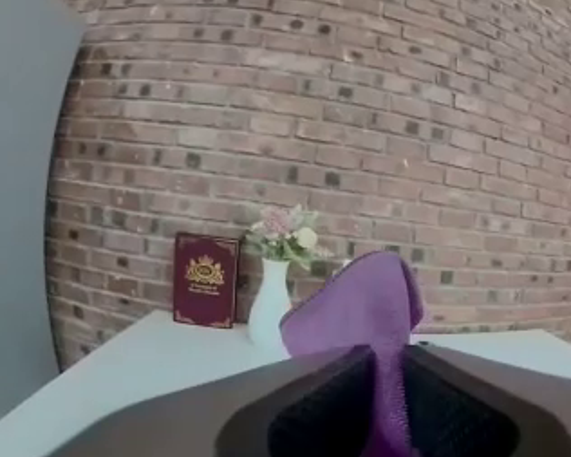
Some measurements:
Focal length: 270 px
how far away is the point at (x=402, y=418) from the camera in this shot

Roughly 9.4 cm.

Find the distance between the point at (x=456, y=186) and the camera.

Roughly 66.4 cm.

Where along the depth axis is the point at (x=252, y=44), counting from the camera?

Roughly 69.2 cm.

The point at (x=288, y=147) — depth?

Roughly 70.7 cm.

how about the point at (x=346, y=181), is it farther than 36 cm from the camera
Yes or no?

Yes.

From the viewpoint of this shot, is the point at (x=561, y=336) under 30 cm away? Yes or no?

No.

